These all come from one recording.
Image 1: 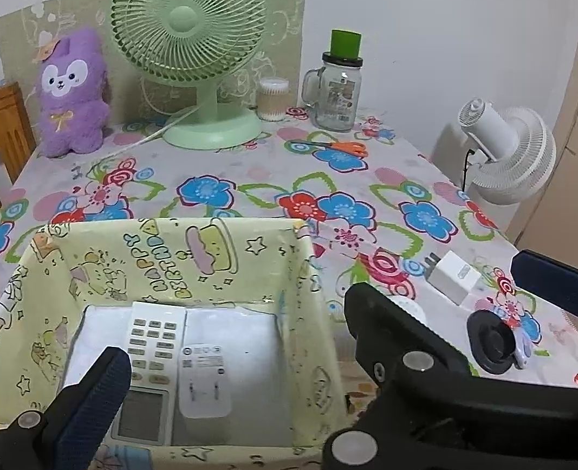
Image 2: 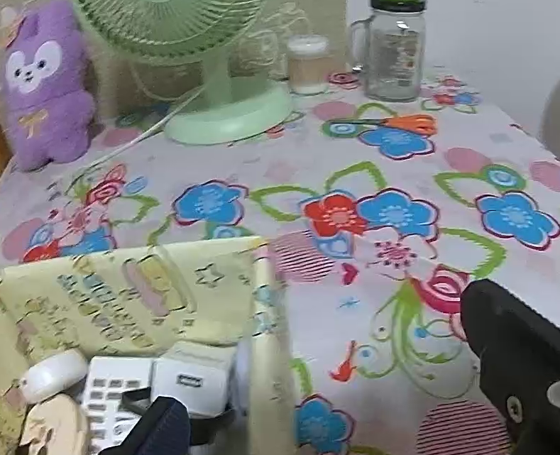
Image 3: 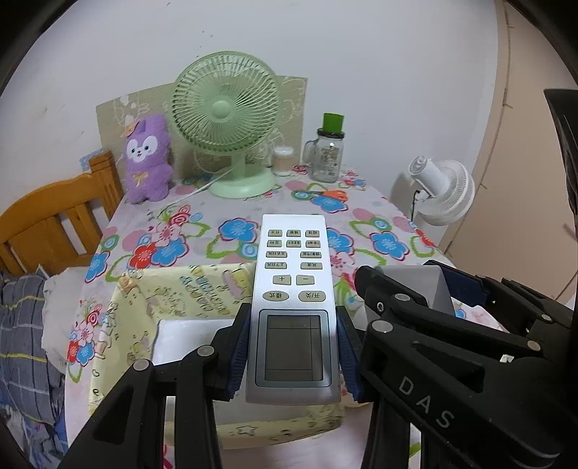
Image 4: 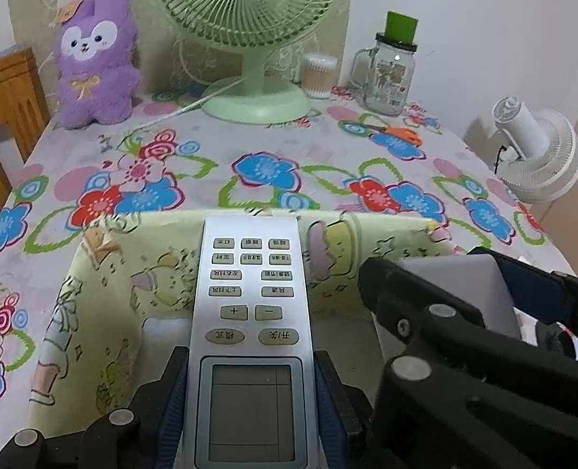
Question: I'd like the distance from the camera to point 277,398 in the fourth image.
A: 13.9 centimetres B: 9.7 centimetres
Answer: B

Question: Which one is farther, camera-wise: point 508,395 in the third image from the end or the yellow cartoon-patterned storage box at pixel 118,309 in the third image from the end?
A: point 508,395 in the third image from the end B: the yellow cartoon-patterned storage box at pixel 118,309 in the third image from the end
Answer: B

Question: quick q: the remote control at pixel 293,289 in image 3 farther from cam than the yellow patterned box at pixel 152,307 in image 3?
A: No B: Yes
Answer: A

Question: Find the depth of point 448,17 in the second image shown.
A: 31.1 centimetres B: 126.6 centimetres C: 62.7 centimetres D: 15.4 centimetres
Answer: C

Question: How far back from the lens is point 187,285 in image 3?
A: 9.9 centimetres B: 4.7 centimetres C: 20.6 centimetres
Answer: C

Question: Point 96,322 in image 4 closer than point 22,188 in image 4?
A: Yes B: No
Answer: A

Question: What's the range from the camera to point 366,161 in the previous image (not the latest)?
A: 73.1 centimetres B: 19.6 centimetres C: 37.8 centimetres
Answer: A

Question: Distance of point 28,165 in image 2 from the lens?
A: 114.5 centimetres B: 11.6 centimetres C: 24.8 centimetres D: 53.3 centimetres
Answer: D

